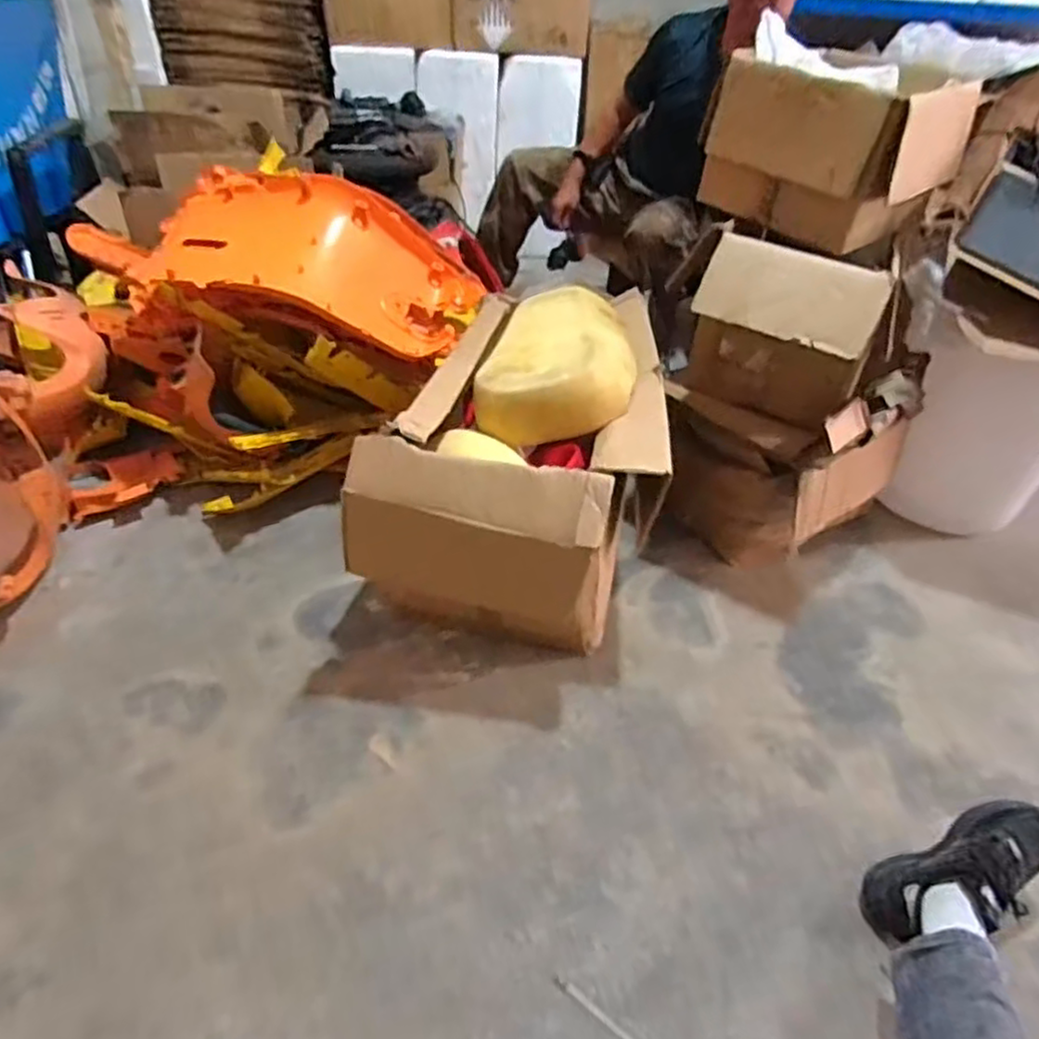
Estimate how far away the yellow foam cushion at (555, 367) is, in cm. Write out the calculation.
Opposite edges: (474, 375), (637, 375)
Real span ≈ 28.5 cm
Apparent span = 637 - 474 = 163 px
Focal length ≈ 690 px
Distance = focal length × real span / apparent span = 690 × 28.5 / 163 = 120.6 cm
